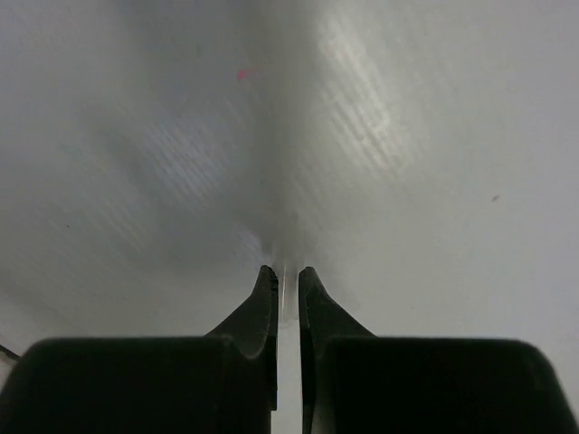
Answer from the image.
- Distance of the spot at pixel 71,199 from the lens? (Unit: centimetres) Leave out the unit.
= 14
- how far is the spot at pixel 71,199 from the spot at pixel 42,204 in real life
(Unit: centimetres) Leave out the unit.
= 1
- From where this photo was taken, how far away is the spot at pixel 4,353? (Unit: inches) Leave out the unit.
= 7
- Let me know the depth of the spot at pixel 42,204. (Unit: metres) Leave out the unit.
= 0.14
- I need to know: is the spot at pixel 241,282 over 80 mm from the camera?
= yes
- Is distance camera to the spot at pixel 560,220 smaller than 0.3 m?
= yes
